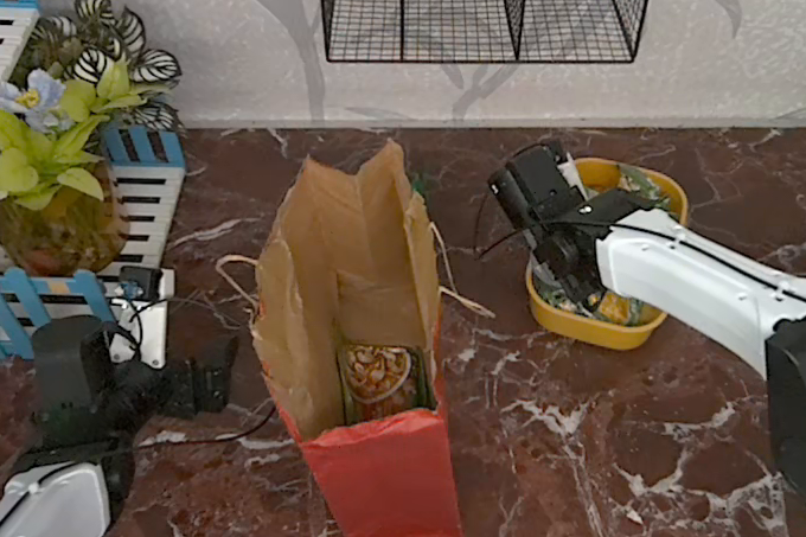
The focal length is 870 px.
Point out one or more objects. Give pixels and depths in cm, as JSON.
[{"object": "red paper bag", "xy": [353, 302], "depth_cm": 102.1}, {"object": "green soup packet front", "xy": [381, 379], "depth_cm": 95.9}, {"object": "glass vase with plants", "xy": [87, 63], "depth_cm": 90.0}]
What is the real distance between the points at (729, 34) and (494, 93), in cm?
32.5
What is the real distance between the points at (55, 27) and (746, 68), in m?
0.90
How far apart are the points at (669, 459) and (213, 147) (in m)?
0.72
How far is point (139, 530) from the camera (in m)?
0.88
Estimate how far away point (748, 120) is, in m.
1.29
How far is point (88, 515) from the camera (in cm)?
61.2
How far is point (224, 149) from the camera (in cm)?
121.9
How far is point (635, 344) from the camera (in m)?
1.01
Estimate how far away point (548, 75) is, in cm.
122.1
